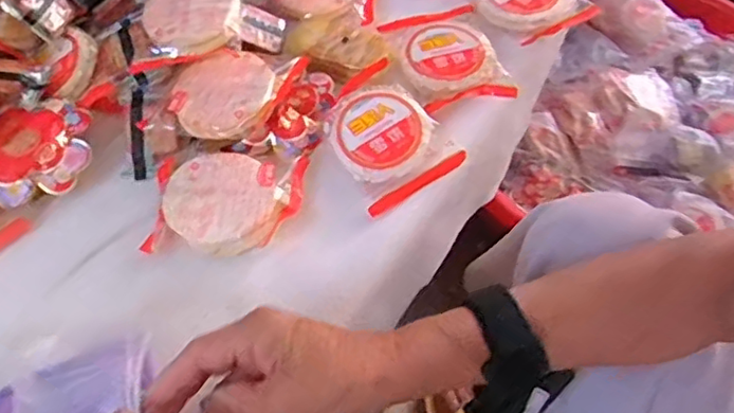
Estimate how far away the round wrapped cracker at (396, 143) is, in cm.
49.3
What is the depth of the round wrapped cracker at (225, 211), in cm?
46.7
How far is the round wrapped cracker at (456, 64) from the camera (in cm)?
54.4
